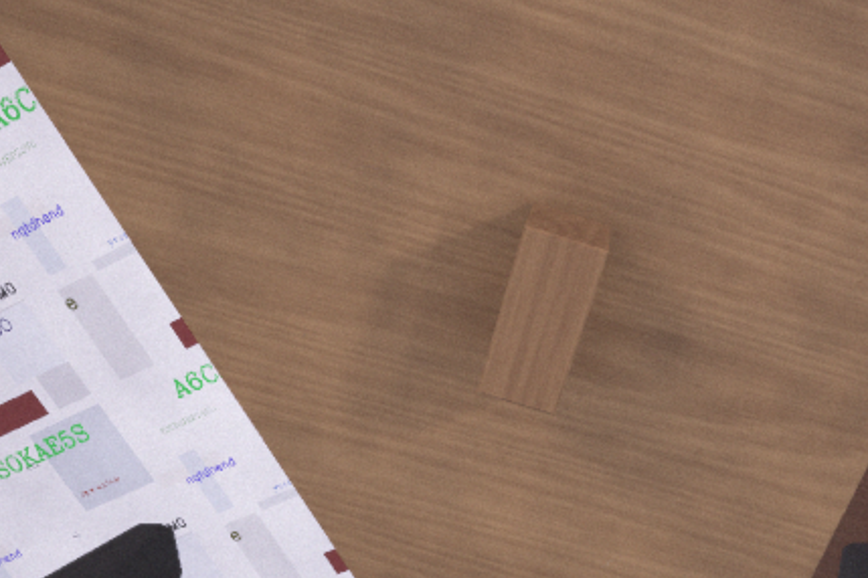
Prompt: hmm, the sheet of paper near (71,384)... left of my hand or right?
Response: Left.

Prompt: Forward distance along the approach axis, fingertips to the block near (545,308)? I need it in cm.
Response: 23.0 centimetres.

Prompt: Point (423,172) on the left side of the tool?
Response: Yep.

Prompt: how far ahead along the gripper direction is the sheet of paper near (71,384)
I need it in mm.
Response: 274 millimetres.

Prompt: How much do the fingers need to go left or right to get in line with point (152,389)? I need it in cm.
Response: 19.1 centimetres left.

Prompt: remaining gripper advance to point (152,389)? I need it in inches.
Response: 10.8 inches.

